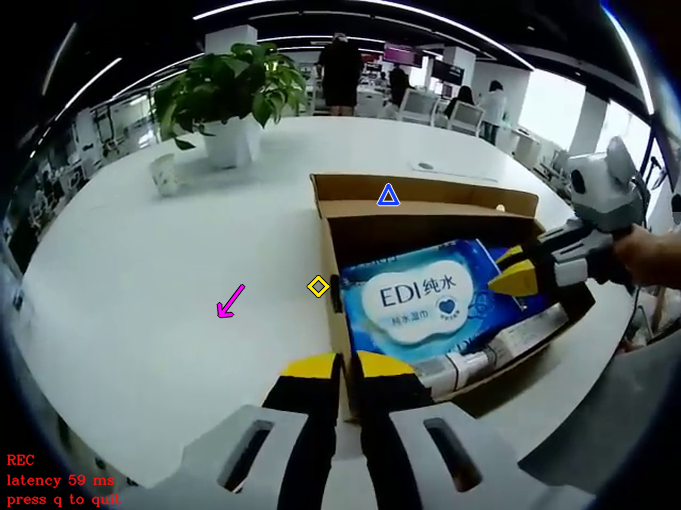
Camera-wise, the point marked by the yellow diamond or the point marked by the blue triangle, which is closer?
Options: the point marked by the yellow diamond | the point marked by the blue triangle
the point marked by the yellow diamond
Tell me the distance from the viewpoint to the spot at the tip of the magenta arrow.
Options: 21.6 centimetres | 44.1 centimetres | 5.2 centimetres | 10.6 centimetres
21.6 centimetres
